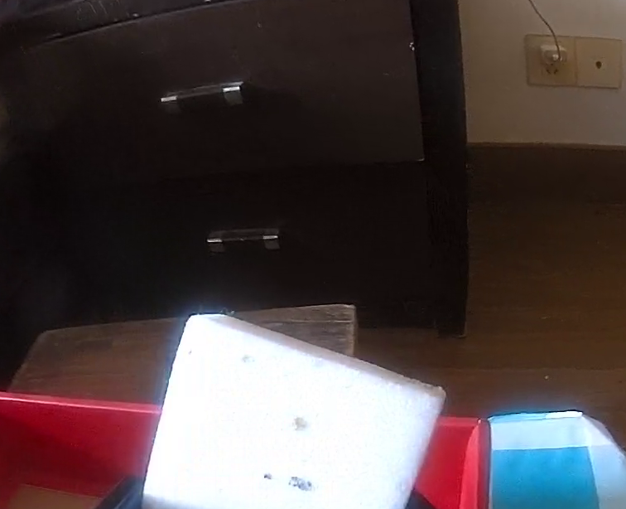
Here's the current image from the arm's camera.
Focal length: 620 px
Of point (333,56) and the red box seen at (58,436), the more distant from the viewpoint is point (333,56).
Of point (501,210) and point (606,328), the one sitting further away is point (501,210).
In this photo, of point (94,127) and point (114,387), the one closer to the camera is point (114,387).
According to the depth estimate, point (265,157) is 0.678 metres from the camera.
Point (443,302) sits 0.752 metres from the camera.
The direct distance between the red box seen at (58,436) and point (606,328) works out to 0.704 metres.
